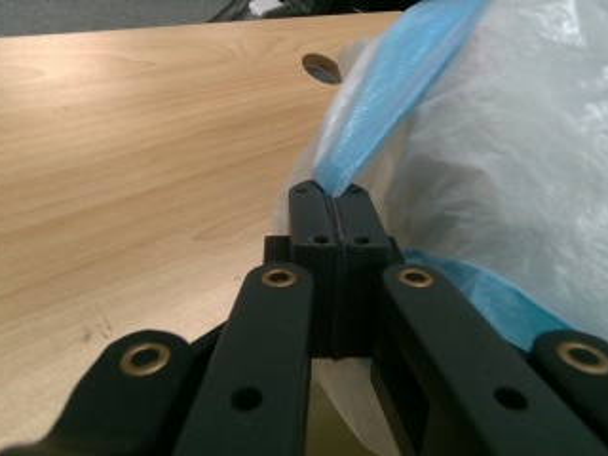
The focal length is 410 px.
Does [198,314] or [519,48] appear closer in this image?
[519,48]

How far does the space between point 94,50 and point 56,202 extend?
152 mm

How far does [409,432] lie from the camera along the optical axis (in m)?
0.068

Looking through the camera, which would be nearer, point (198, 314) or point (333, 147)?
point (333, 147)

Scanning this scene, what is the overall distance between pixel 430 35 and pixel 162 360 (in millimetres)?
140

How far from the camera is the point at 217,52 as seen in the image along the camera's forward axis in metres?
0.387

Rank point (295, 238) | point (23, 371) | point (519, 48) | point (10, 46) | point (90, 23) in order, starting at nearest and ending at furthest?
point (295, 238), point (519, 48), point (23, 371), point (10, 46), point (90, 23)

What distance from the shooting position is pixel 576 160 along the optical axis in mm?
129

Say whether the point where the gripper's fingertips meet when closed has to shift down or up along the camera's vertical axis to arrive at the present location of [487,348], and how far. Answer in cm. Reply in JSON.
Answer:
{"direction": "down", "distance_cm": 2.2}

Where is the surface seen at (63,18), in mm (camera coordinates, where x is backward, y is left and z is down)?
(-1209, 714, -624)

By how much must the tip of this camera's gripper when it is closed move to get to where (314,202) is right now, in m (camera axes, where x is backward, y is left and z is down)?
(0.001, 0.001, -0.002)

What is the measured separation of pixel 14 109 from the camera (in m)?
0.272

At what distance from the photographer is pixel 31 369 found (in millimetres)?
198

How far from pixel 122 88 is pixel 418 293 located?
317 mm

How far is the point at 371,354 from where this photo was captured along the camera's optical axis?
0.307ft

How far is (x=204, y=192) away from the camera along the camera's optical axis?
0.293 meters

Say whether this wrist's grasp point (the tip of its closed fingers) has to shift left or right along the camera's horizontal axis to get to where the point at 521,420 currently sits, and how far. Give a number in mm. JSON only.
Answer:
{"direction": "right", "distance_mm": 21}

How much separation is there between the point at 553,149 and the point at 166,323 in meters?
0.204

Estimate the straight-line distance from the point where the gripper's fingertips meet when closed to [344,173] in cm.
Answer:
1.9

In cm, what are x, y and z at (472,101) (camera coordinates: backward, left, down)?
(-14.0, -5.7, -4.3)

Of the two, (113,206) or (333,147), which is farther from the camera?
(113,206)

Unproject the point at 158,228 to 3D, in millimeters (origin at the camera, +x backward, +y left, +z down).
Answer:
(-264, 93, 1)

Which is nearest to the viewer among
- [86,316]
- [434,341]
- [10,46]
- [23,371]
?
[434,341]

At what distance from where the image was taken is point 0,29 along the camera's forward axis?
3.590 feet

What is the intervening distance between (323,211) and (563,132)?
90mm

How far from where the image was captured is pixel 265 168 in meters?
0.327

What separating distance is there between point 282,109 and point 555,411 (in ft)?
1.164
